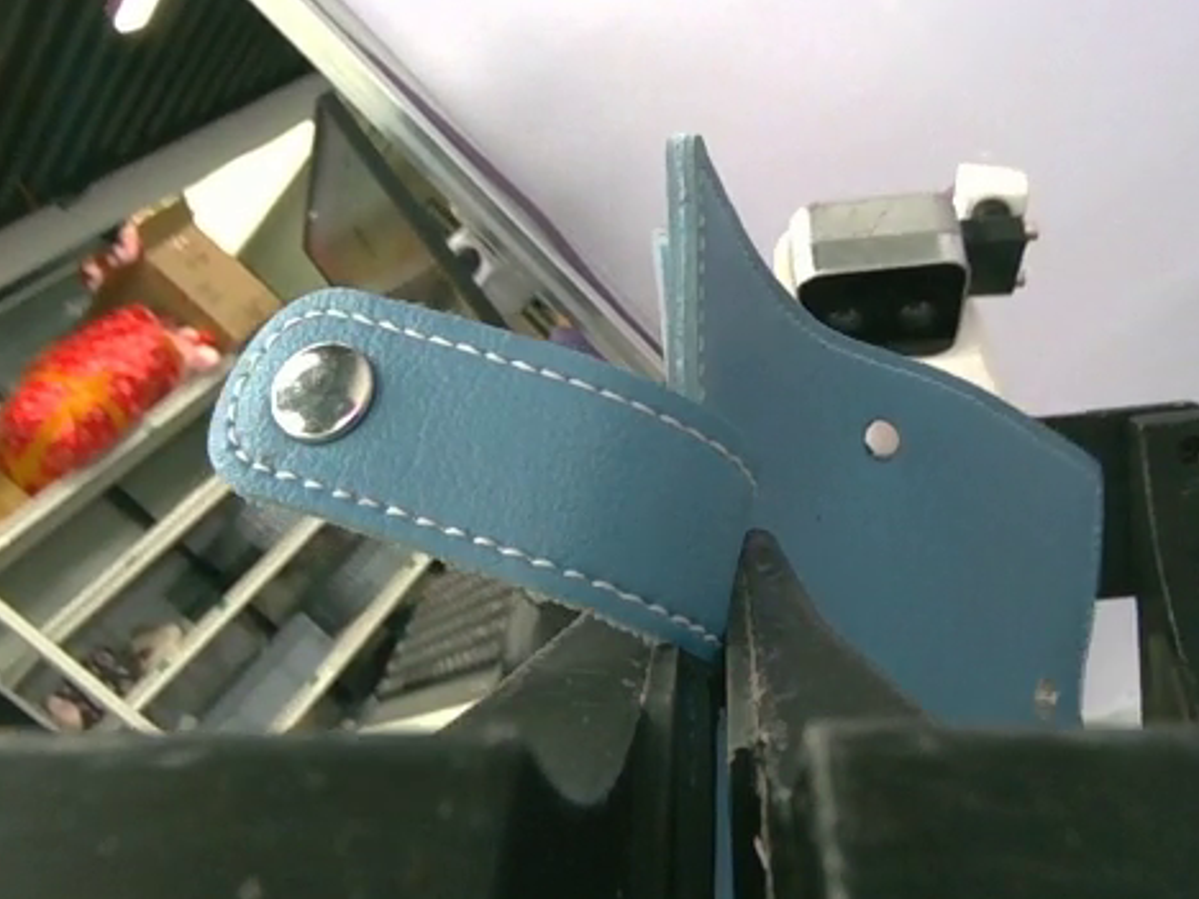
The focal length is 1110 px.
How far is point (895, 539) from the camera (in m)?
0.171
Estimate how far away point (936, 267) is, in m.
0.261
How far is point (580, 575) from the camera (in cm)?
10.5
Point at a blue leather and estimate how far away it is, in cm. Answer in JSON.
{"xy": [531, 464], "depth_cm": 10.6}
